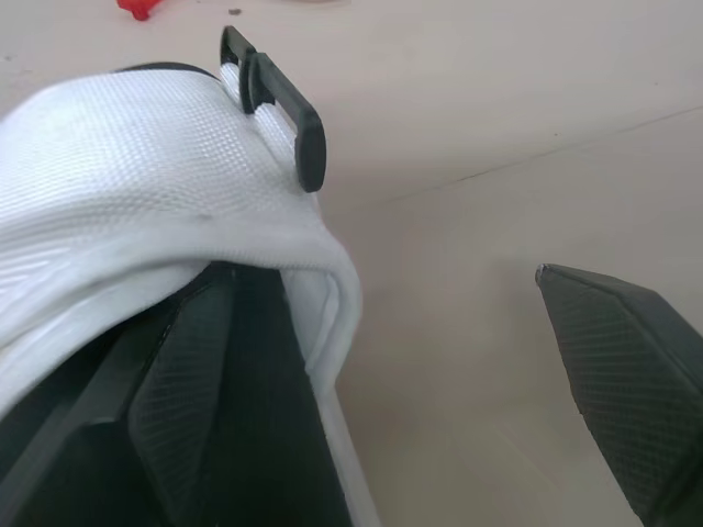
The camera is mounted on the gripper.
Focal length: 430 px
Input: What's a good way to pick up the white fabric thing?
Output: Pinch a fold of the fabric gently.
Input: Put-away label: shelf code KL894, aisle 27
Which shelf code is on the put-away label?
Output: The shelf code is KL894.
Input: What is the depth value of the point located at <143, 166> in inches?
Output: The z-distance from the camera to the point located at <143, 166> is 3.1 inches.
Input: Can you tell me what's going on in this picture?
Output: A close-up shows white woven fabric with a black plastic buckle-like piece by a dark gripper finger, with another finger to the right, above a pale surface with a thin dark line and a bit of something red at the top.
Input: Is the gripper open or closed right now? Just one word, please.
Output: Open
